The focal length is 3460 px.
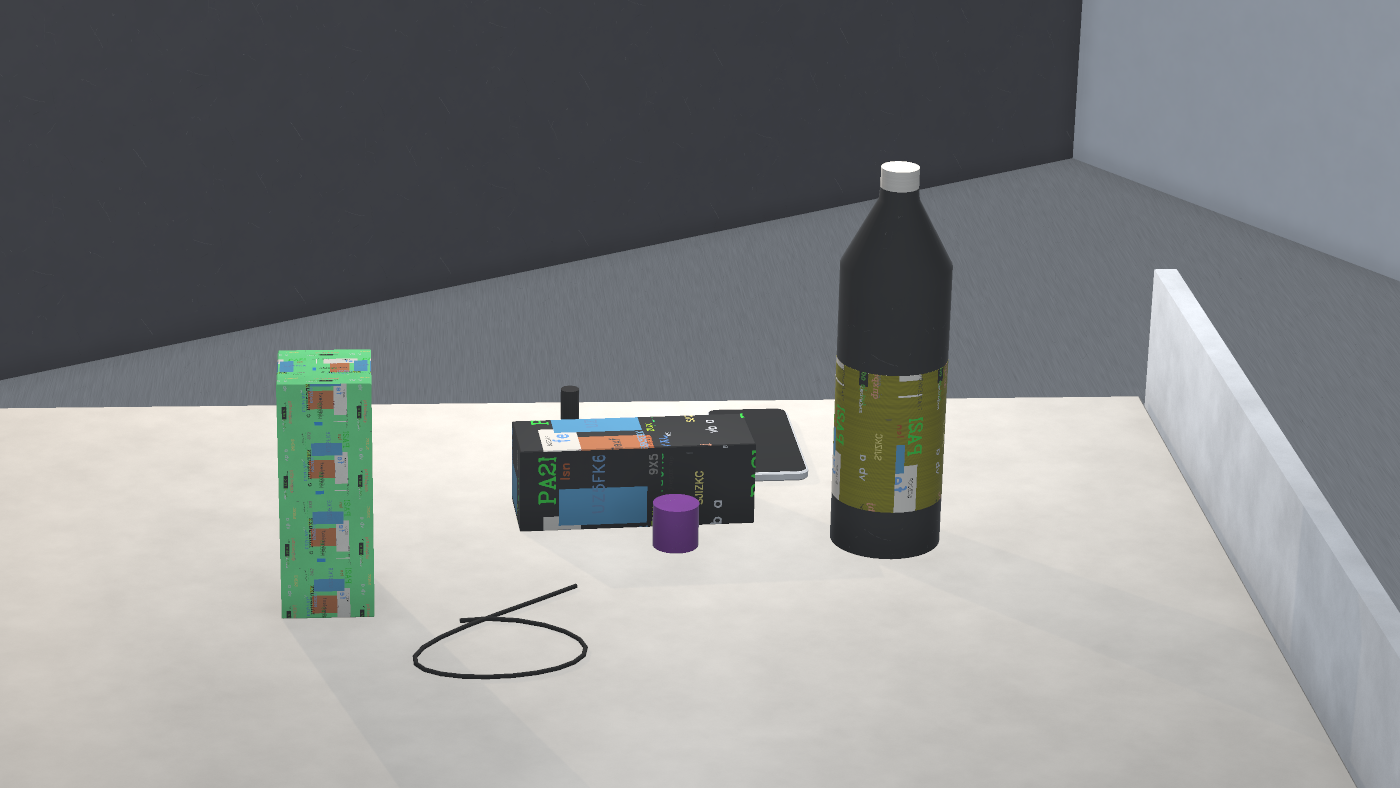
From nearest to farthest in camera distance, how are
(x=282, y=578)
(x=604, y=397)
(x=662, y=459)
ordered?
(x=282, y=578)
(x=662, y=459)
(x=604, y=397)

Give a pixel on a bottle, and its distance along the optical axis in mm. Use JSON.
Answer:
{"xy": [891, 377], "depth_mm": 2681}

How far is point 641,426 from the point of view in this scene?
2.804 metres

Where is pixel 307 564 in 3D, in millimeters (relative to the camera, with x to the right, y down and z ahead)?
(-295, 128, 2594)

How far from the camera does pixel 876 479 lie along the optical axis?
8.903 feet

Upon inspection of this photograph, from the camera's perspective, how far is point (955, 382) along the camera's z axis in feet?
17.368

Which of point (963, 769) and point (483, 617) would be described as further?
point (483, 617)

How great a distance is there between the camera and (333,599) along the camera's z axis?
260.6 cm

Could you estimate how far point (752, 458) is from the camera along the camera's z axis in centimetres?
277.8

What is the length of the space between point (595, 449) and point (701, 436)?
90 millimetres

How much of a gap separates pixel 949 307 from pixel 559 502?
0.351 meters

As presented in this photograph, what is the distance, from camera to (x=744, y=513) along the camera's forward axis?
2.795 m

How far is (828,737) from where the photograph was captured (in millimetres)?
2442

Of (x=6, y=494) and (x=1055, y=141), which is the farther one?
(x=1055, y=141)

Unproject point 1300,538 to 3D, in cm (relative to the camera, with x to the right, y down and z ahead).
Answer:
(44.6, 10.7, 256.5)

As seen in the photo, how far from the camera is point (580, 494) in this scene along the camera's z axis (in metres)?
2.768

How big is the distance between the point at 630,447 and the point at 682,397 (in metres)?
2.450

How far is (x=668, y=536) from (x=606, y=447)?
90 millimetres
